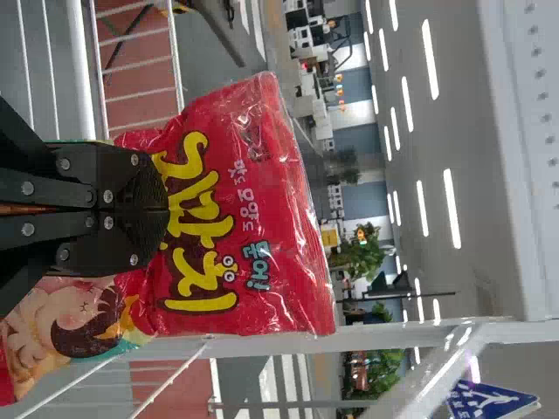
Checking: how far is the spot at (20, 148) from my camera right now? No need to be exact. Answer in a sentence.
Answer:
It's 93 millimeters away.
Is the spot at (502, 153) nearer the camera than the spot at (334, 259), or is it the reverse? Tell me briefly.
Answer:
The spot at (502, 153).
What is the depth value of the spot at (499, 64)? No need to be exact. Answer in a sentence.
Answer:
It's 248 millimeters away.
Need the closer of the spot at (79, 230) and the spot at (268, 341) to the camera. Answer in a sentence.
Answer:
I'd say the spot at (79, 230).
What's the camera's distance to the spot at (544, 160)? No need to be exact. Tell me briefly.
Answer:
Roughly 242 millimeters from the viewpoint.
